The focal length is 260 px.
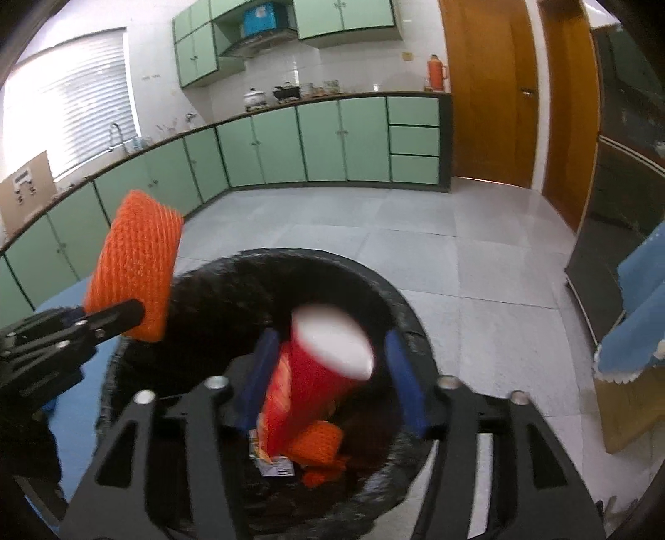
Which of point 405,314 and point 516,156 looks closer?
point 405,314

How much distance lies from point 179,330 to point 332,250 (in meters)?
1.019

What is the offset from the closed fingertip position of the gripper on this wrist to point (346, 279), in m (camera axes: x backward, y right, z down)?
(-0.137, 0.011, -0.029)

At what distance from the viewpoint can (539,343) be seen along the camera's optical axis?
2.124 ft

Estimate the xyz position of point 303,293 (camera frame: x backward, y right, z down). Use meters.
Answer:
(-0.314, -0.039, 0.027)

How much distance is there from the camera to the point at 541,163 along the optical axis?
5.062 feet

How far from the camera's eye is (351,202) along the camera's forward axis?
5.602 feet

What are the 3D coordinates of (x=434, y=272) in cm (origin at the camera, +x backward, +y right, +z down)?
(-102.7, 42.1, 0.1)

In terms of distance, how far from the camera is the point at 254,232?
1530mm

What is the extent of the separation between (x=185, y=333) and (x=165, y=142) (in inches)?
80.83

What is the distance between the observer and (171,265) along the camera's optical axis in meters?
0.168

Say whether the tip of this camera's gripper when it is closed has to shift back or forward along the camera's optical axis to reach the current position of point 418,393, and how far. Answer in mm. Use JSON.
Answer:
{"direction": "back", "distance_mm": 58}

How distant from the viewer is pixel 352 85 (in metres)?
1.842

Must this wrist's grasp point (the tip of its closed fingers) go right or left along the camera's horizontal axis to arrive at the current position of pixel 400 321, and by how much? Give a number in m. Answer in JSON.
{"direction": "right", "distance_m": 0.052}

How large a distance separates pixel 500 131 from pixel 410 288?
184.3cm

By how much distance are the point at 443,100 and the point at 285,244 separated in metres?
1.403

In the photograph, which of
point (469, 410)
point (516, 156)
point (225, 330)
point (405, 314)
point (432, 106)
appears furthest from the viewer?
point (516, 156)

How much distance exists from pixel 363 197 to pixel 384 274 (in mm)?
877

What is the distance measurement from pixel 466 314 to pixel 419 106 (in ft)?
4.593

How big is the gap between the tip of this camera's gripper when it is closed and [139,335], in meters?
0.136

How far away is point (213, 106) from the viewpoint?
232.5cm

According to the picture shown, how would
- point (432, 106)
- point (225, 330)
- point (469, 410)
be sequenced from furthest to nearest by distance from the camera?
point (432, 106) → point (225, 330) → point (469, 410)

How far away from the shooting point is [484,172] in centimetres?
190.6

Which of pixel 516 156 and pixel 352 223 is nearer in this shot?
pixel 352 223

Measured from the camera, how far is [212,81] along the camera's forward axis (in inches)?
79.21

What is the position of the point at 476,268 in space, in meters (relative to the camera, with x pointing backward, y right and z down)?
(-1.013, 0.629, -0.019)
